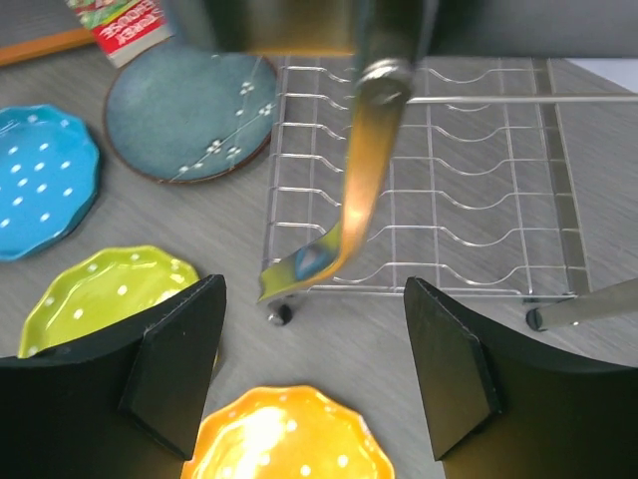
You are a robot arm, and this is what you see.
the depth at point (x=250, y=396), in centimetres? 35.4
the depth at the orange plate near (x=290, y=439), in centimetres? 35.4
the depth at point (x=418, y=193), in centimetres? 43.8
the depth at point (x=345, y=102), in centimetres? 48.1
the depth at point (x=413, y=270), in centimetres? 41.0
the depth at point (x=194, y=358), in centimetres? 11.5
